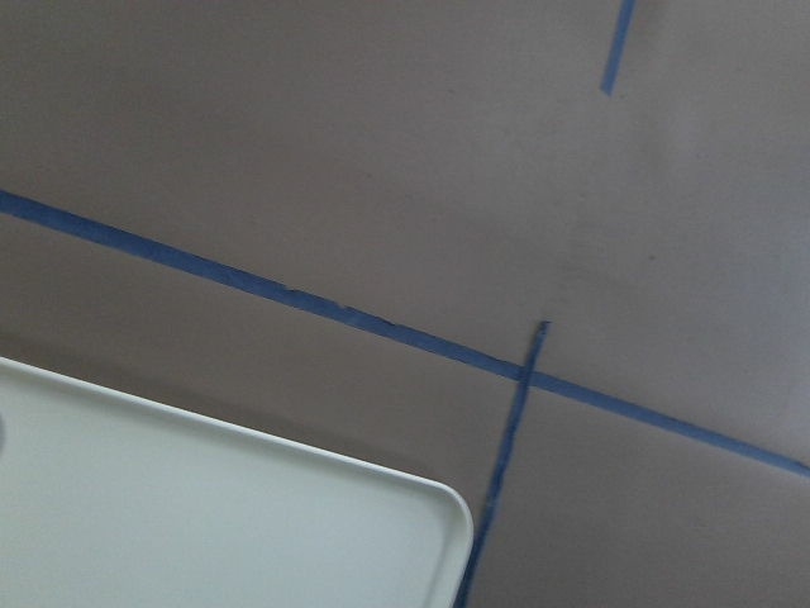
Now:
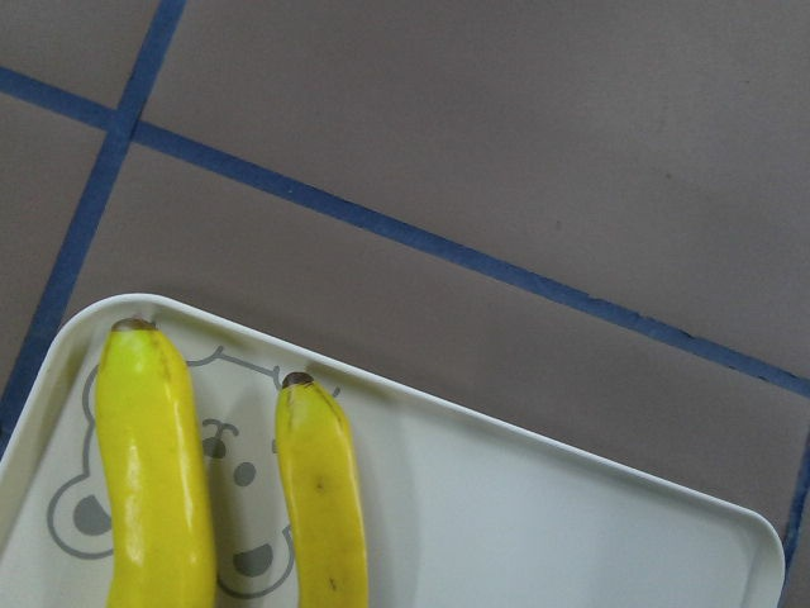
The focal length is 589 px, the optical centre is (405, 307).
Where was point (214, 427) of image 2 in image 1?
out of view
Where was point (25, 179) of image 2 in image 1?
out of view
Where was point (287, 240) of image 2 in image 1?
out of view
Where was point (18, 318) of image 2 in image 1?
out of view
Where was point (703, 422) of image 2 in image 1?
[402, 402]
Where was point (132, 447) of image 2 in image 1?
out of view
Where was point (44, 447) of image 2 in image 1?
out of view
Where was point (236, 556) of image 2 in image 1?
out of view
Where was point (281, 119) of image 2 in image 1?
out of view
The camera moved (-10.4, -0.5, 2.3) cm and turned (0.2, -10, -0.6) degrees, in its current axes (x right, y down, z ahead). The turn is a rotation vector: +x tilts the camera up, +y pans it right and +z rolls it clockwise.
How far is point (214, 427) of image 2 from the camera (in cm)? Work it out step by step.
In image 1: out of view, so can't triangulate
Estimated depth ≈ 25.4 cm
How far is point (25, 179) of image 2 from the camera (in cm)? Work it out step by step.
In image 1: out of view, so can't triangulate
Estimated depth ≈ 24.0 cm
